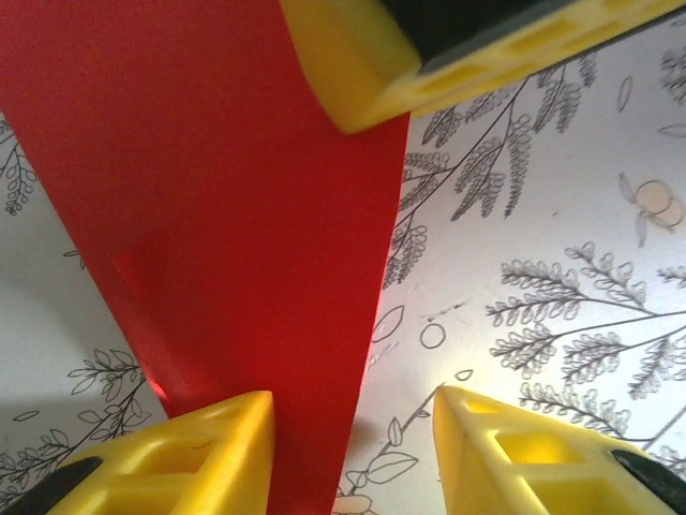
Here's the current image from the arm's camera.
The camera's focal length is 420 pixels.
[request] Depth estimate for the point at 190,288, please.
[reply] 3.9 in.
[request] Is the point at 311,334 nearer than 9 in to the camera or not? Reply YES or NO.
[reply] YES.
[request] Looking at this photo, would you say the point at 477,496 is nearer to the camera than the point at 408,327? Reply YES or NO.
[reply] YES.
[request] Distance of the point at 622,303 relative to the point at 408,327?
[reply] 2.1 in.
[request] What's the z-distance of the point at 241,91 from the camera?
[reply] 4.1 in.
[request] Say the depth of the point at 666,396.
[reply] 4.0 in.
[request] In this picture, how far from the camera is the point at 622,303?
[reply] 4.1 in.
